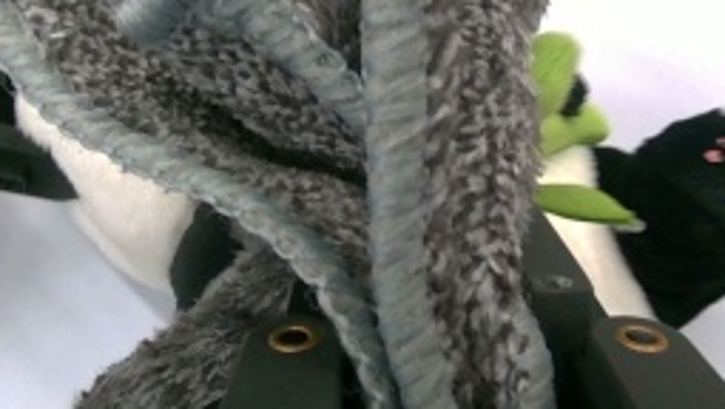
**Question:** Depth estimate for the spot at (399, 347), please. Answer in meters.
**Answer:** 0.07

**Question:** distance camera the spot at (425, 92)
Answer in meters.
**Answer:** 0.07

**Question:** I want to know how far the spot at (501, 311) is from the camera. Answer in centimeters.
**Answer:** 7

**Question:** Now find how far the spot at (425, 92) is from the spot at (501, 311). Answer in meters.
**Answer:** 0.03

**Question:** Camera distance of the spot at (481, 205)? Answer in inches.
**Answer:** 3

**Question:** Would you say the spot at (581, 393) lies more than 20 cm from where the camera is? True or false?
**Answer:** false

